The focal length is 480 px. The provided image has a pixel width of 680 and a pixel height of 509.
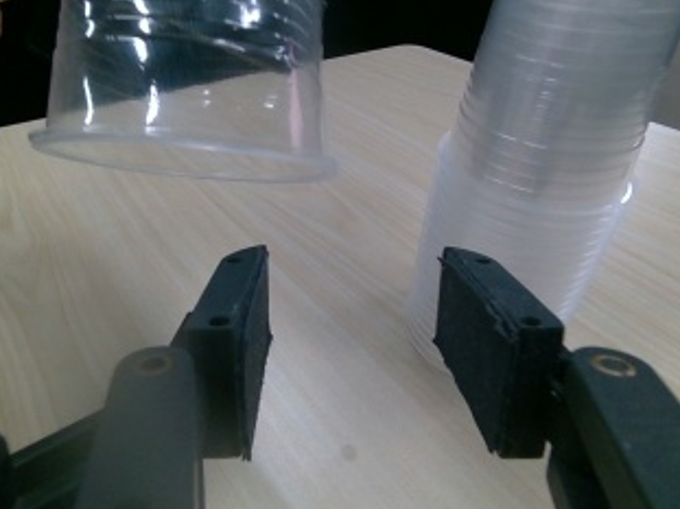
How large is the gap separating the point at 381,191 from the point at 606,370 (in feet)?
0.924

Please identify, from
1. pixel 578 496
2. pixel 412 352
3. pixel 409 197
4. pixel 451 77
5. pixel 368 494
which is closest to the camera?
pixel 578 496

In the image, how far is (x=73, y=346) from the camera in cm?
21.9

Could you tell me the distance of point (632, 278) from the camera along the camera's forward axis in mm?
279

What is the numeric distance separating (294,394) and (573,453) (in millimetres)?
150

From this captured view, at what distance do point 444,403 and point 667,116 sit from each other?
58.97 inches

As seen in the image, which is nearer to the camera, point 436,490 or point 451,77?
point 436,490

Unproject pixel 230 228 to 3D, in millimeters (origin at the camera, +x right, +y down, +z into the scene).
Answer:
(-70, -17, 301)

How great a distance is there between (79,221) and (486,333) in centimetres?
29.2

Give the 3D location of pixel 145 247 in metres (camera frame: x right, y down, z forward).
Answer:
(-0.118, -0.004, 0.281)

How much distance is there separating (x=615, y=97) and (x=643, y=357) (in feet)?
0.473

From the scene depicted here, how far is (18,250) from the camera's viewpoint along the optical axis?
27.4 cm

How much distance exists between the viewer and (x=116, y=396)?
0.061m

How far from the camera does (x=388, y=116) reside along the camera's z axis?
45.1cm

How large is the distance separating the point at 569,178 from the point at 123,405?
0.147 metres

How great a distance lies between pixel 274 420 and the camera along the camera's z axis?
0.196 metres

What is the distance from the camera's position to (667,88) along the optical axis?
4.354ft

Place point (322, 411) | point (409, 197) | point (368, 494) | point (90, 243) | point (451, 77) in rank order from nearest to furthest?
point (368, 494) < point (322, 411) < point (90, 243) < point (409, 197) < point (451, 77)

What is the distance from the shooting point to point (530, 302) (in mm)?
83

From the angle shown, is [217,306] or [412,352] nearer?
[217,306]

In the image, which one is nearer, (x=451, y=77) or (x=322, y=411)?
(x=322, y=411)

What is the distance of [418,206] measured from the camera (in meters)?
0.330

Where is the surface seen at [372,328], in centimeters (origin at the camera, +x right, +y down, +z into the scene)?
(1.6, 3.7, 23.9)
